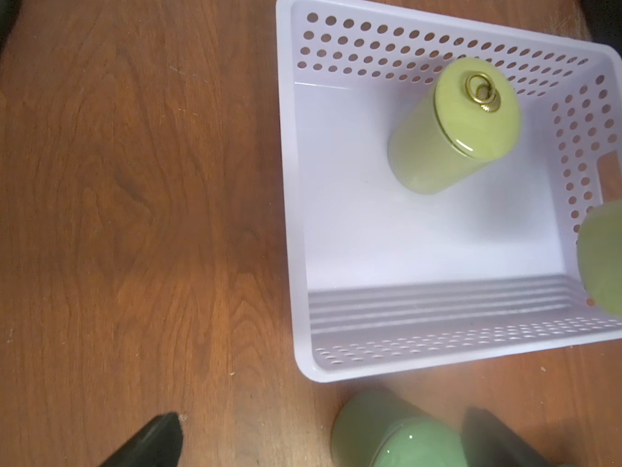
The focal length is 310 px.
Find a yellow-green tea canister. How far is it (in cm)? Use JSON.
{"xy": [459, 129], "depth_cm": 23.4}
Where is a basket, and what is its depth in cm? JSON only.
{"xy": [438, 279], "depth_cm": 30.6}
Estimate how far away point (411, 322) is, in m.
0.293
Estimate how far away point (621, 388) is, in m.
0.344
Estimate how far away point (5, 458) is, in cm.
20.6
